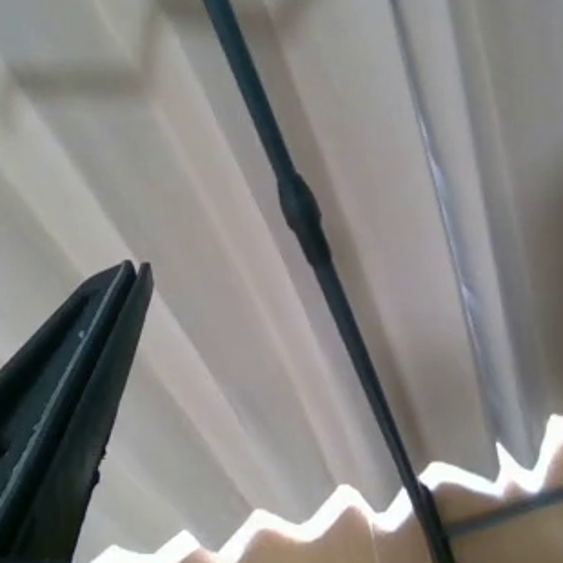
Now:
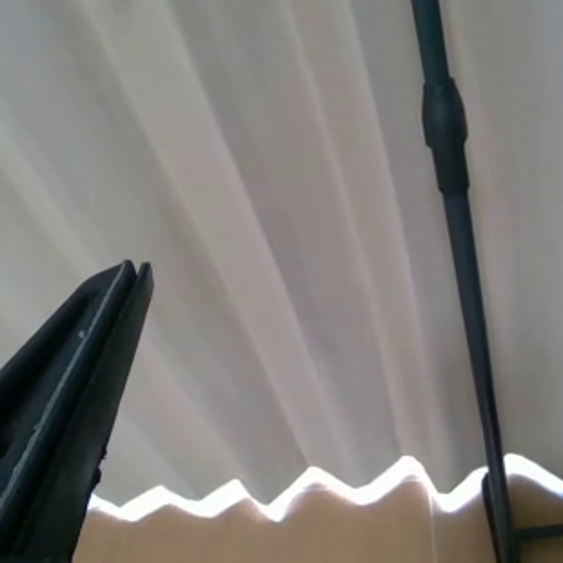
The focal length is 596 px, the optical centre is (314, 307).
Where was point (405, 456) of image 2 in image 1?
[341, 485]
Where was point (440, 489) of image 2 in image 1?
[376, 509]
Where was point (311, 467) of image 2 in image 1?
[256, 510]
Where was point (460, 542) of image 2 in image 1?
[401, 554]
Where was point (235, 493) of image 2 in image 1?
[185, 543]
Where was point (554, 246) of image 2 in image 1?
[426, 278]
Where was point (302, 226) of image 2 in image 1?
[206, 292]
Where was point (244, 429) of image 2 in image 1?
[185, 484]
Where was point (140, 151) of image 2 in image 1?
[48, 248]
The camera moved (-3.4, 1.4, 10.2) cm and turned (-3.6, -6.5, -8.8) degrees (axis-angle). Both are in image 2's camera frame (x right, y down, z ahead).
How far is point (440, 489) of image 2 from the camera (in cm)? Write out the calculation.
Same point in image 1: (376, 509)
Lens distortion: small
Corrected for the turn = (376, 509) rotated by (3.6, 6.5, 8.8) degrees = (414, 483)
Parallax in x = 414 - 440 = -26 px
Pixels from centre = 414 - 314 = 100 px
Depth = (focal length * move right - pixels from centre * move ahead) / parallax = (596 * (-3.4) - 100 * 10.2) / (-26) = (-2026.4 - 1020) / (-26) = -3046.4 / (-26) = 117.2 cm
